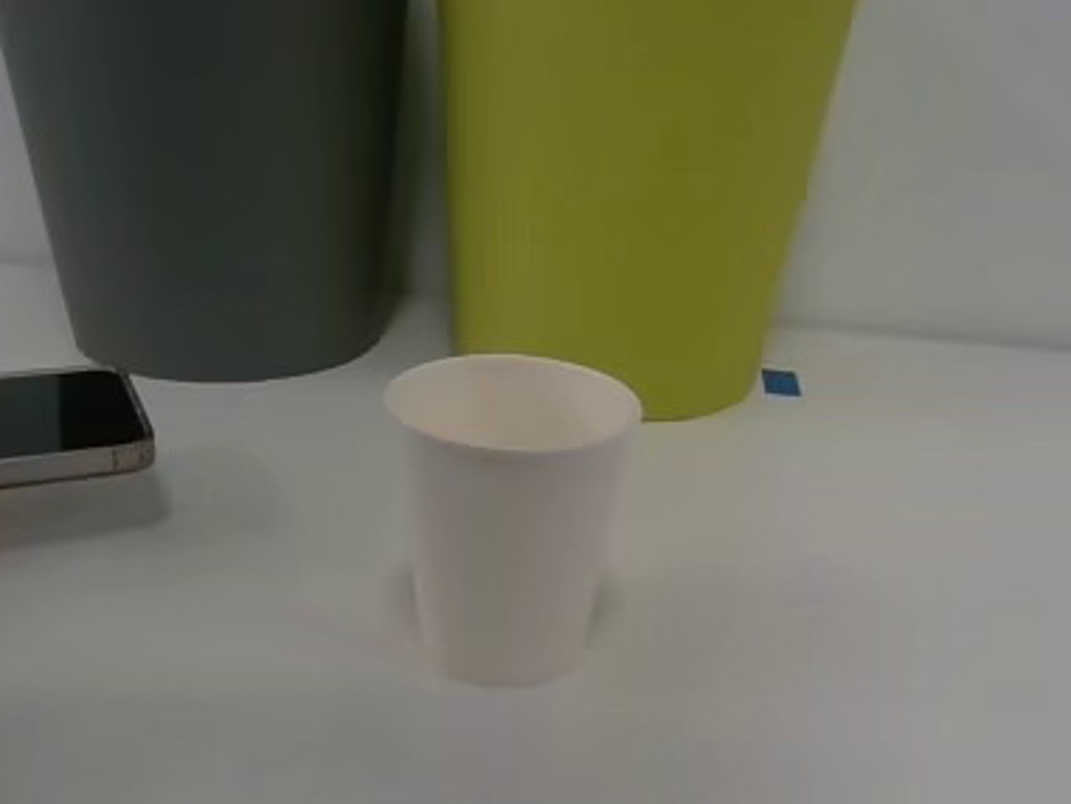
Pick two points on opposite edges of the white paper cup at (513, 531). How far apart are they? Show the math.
Physical size ≈ 10.1 cm
Opposite edges: (513, 355), (513, 687)
Size in pixels = 687 - 355 = 332 px
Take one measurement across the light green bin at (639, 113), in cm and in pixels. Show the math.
Physical size ≈ 16.7 cm
Opposite edges: (446, 116), (815, 154)
Size in pixels = √((815 - 446)² + (154 - 116)²) = 371 px
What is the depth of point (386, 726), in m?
0.313
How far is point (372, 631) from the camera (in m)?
0.354
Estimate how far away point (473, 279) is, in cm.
52.5
